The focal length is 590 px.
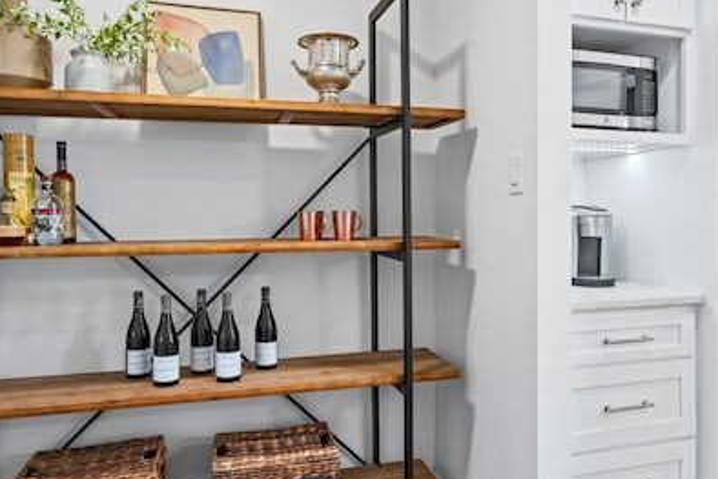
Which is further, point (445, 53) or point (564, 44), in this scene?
point (445, 53)

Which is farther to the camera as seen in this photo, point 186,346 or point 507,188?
point 186,346

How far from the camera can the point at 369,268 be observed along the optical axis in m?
2.49

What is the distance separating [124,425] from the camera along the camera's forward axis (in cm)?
227

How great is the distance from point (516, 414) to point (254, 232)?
118cm

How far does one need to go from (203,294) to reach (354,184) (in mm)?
770

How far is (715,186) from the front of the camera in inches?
82.9

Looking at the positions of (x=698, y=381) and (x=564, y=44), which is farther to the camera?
(x=698, y=381)

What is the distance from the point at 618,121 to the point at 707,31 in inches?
18.4

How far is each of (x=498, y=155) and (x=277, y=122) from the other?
0.84 meters

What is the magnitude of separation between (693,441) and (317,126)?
185cm

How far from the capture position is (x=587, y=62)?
214 centimetres

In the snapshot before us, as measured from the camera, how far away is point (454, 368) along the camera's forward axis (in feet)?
7.05

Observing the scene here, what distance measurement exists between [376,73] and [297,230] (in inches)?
28.9

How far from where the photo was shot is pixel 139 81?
198cm

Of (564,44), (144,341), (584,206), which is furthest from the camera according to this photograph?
(584,206)

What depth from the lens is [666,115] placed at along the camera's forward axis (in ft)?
7.42

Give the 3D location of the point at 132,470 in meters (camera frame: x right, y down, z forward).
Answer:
(-0.72, 0.73, 1.91)

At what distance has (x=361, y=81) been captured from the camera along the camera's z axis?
2.44 metres

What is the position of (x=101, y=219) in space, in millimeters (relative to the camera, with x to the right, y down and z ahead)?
(-961, -79, 2203)

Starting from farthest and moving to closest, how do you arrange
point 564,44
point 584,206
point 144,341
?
point 584,206
point 144,341
point 564,44

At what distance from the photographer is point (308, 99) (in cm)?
238

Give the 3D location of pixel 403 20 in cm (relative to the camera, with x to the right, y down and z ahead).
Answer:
(15, -75, 197)
